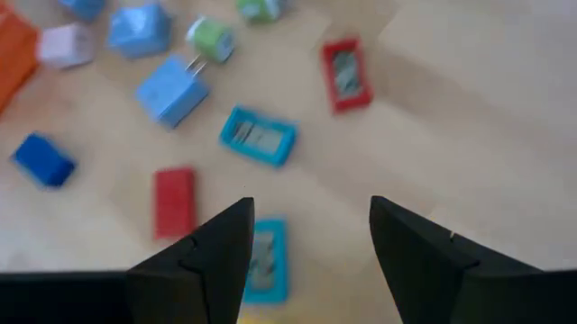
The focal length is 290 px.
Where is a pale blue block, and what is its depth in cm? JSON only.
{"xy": [171, 93], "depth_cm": 27.5}
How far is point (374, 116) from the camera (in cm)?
25.5
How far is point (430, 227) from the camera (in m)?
0.08
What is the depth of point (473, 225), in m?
0.22
